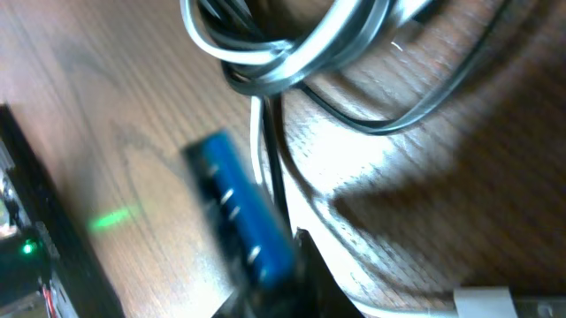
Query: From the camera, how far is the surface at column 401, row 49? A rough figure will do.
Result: 82 millimeters
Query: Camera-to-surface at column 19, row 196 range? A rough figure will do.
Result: 299 millimeters
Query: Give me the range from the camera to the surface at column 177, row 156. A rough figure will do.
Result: 160 millimeters
